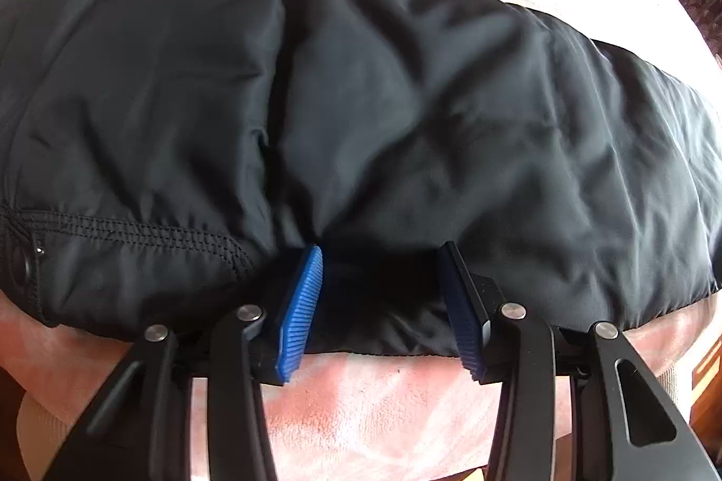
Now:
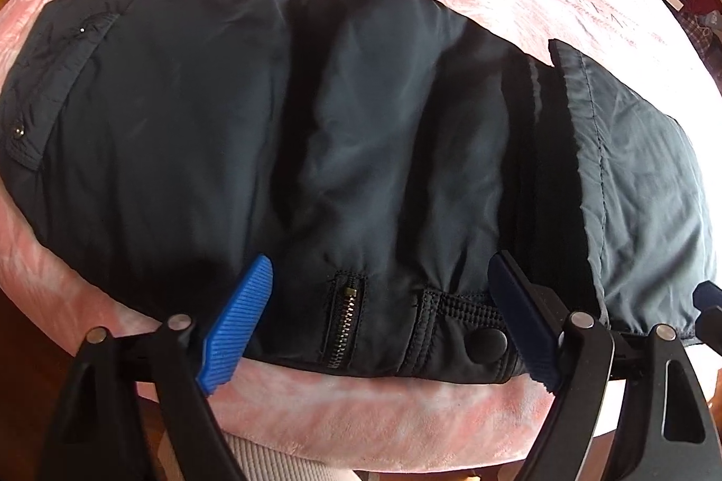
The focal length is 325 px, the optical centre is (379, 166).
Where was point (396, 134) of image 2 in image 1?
[135, 62]
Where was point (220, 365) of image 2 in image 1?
on the gripper
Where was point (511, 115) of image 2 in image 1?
[283, 2]
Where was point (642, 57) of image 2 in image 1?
out of view
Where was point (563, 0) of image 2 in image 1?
out of view
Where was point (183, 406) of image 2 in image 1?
on the gripper
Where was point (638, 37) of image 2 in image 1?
out of view
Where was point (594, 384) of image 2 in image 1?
on the gripper
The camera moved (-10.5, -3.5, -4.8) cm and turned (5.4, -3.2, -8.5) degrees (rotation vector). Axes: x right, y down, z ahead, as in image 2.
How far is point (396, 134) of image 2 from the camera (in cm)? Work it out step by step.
Match in image 1: (135, 62)
Lens distortion: too large to triangulate
Estimated depth ≈ 16.9 cm
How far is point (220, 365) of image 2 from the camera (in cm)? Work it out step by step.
Match in image 1: it moves with the camera, so can't triangulate
Estimated depth ≈ 6.4 cm
